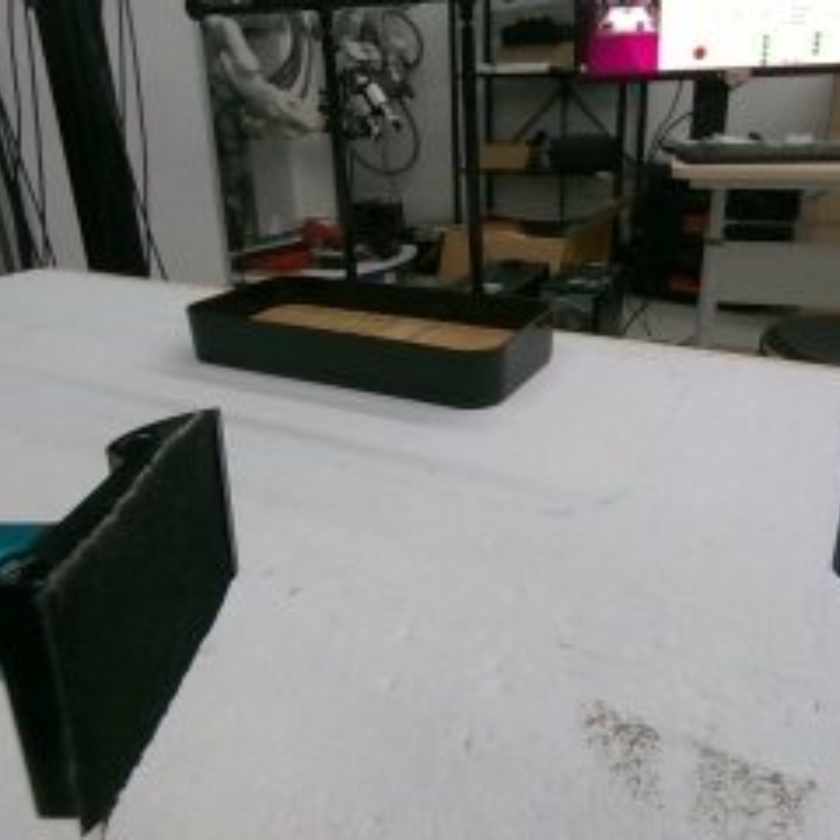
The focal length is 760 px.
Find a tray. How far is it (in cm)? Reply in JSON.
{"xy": [362, 369], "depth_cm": 38.7}
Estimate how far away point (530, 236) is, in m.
2.68
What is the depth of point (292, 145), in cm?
309.2
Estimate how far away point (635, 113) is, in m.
2.94
